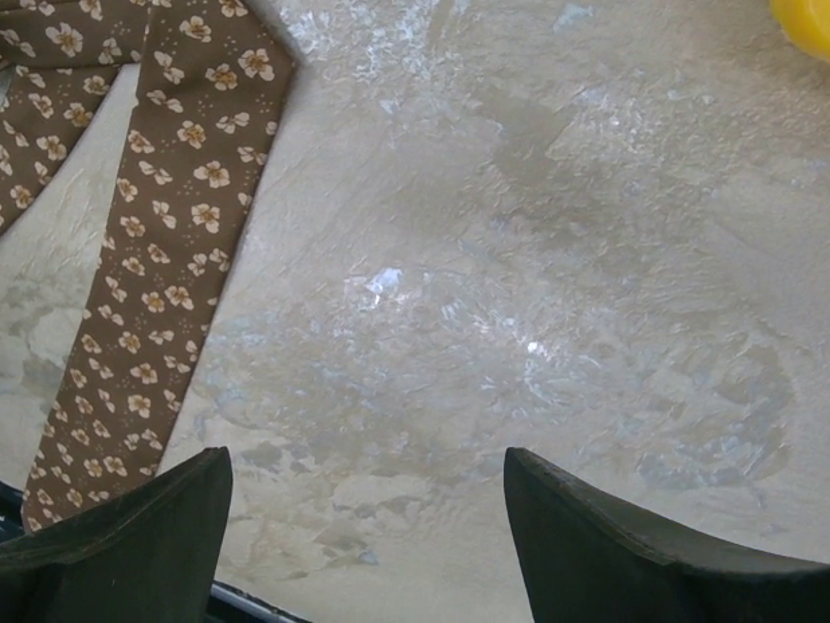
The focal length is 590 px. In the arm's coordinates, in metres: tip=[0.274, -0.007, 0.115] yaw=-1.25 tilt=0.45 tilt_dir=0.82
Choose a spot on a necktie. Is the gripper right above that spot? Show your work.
Necktie: pixel (69, 28)
Where the gripper would land: (424, 308)
Error right in the image ≈ -0.142 m
Error up in the image ≈ 0.111 m
Image right, in the arm's axes = (cos(yaw), sin(yaw)) = (cos(-1.25), sin(-1.25)) = (0.315, -0.949)
Image up, in the arm's axes = (-sin(yaw), cos(yaw)) = (0.949, 0.315)
Move = error right × image right + error up × image up = -0.142 × (0.315, -0.949) + 0.111 × (0.949, 0.315) = (0.061, 0.170) m
Target = tip + move = (0.274, -0.007) + (0.061, 0.170) = (0.335, 0.163) m
Distance to move = √(0.061² + 0.170²) = 0.181 m
Lined up (within 0.02 m)? 0.181 ≥ 0.02, so no
